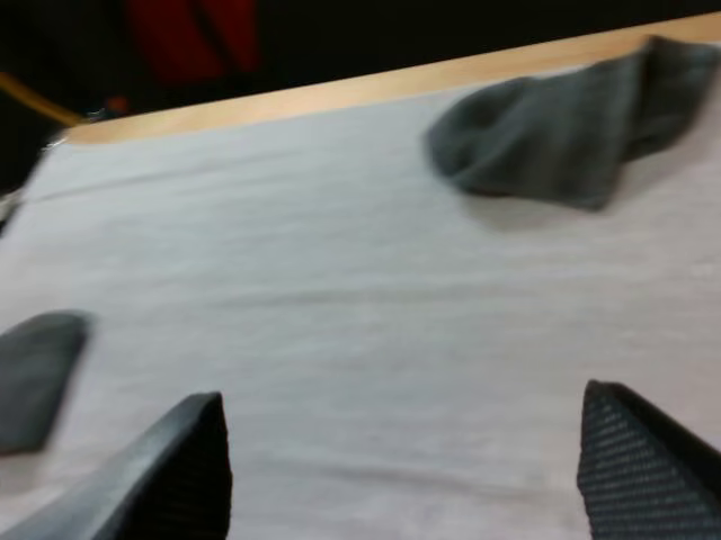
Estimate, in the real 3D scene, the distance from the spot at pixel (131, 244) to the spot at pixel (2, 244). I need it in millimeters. 184 millimeters
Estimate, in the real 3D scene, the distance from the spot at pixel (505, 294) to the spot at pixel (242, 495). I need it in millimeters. 247 millimeters
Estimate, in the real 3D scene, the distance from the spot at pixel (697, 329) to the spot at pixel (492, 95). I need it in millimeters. 293 millimeters
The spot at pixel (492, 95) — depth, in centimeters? 64.3 centimeters
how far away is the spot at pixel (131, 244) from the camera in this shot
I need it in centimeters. 73.9 centimeters
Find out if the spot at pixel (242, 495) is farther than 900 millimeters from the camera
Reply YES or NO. NO
